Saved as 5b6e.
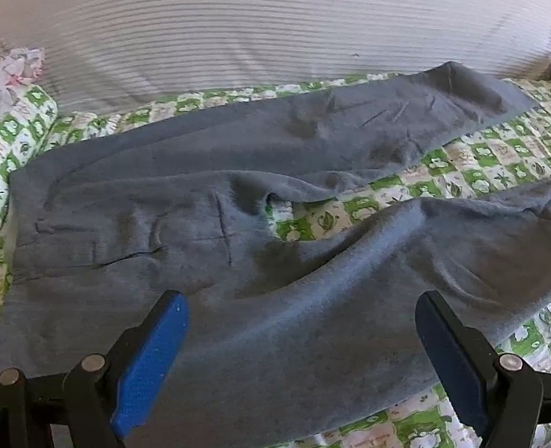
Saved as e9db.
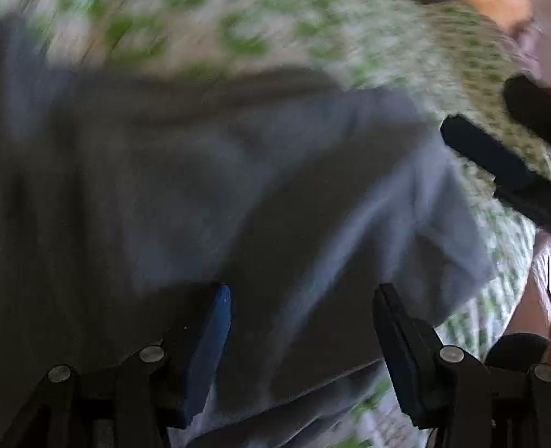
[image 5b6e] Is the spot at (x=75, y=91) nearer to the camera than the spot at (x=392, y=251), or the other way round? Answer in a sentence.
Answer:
Measured from the camera, the closer of the spot at (x=392, y=251) and the spot at (x=75, y=91) is the spot at (x=392, y=251).
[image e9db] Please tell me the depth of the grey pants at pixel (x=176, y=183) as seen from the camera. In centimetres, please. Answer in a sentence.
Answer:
The camera is separated from the grey pants at pixel (x=176, y=183) by 12.8 cm.
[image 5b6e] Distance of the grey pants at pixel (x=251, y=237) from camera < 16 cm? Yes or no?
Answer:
no
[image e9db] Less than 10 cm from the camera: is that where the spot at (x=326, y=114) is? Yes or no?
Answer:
no
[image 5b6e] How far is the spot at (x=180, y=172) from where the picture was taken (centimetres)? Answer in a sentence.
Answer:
The spot at (x=180, y=172) is at a depth of 37.1 cm.
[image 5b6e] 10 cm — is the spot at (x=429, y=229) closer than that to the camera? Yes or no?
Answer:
no
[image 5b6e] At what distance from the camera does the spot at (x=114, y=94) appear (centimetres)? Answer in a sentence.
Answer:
The distance from the camera to the spot at (x=114, y=94) is 51.6 cm.
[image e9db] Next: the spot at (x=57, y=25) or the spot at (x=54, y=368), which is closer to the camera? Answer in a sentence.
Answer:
Out of the spot at (x=57, y=25) and the spot at (x=54, y=368), closest to the camera is the spot at (x=54, y=368).
